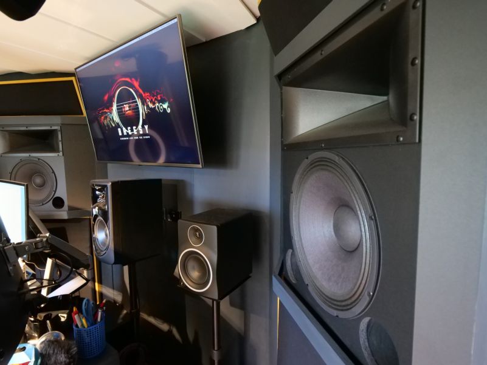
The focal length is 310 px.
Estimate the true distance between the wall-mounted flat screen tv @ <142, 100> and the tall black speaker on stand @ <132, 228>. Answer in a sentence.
The distance separating the wall-mounted flat screen tv @ <142, 100> and the tall black speaker on stand @ <132, 228> is roughly 65.3 cm.

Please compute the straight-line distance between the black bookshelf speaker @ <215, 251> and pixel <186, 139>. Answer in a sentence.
As the crow flies, the black bookshelf speaker @ <215, 251> to pixel <186, 139> is 61.1 cm.

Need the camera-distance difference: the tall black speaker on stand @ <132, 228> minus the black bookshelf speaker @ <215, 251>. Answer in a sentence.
Subtracting the depth of the black bookshelf speaker @ <215, 251> from that of the tall black speaker on stand @ <132, 228> gives 35.0 cm.

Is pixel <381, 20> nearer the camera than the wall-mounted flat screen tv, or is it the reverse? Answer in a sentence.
Of the wall-mounted flat screen tv and pixel <381, 20>, the one nearer the lens is pixel <381, 20>.

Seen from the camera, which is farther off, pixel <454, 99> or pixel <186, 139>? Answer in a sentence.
Comparing pixel <454, 99> with pixel <186, 139>, the object at greater depth is pixel <186, 139>.

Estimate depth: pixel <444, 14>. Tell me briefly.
The z-distance from the camera to pixel <444, 14> is 55.3 cm.

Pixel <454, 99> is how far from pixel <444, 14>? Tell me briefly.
Going straight from pixel <444, 14> to pixel <454, 99> covers 15.1 cm.

